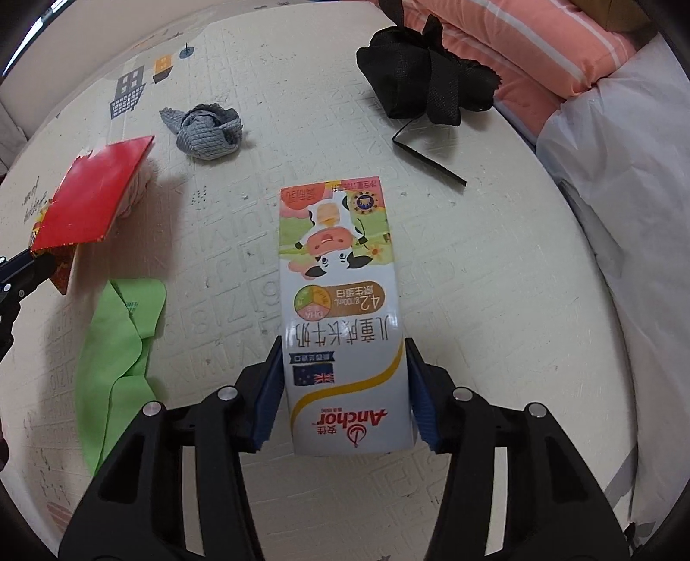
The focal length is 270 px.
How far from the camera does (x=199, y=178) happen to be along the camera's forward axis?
0.165 meters

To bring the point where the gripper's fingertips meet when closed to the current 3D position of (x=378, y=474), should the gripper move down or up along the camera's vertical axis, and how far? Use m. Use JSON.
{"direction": "down", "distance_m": 0.064}

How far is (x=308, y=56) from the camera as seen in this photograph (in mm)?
223

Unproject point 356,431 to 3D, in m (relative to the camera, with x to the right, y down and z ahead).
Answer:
(0.004, 0.058, 0.089)

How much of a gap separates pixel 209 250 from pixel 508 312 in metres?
0.185

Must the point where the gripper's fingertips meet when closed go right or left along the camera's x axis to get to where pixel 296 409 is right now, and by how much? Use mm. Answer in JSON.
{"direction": "left", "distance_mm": 20}

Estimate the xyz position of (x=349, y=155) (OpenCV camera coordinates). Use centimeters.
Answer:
(0.3, -8.6, 17.2)

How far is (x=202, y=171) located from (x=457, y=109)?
182 millimetres

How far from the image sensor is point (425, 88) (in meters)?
0.137

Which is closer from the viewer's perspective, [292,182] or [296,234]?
[296,234]

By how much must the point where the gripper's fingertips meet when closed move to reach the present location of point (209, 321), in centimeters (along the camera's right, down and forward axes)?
(-7.7, -1.3, 0.4)

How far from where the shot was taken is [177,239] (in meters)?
0.150

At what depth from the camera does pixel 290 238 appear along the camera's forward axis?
0.110 meters

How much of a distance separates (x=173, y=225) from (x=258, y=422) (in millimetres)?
148

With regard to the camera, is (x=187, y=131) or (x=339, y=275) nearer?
(x=339, y=275)

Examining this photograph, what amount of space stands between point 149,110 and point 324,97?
0.208 meters

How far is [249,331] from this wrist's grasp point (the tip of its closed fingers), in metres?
0.053

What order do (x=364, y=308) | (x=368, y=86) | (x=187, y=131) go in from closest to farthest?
(x=364, y=308), (x=187, y=131), (x=368, y=86)

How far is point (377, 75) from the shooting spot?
0.495 ft

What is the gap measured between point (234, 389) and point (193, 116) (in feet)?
0.615

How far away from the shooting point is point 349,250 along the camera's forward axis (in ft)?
0.350

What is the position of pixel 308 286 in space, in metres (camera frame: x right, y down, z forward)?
(-0.014, 0.003, 0.104)

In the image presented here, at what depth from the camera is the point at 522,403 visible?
4.70 inches

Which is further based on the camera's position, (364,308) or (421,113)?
(421,113)

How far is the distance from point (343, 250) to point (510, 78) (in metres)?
0.254

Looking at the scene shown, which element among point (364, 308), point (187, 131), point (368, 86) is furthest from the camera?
point (368, 86)

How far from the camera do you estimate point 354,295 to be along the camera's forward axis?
0.334ft
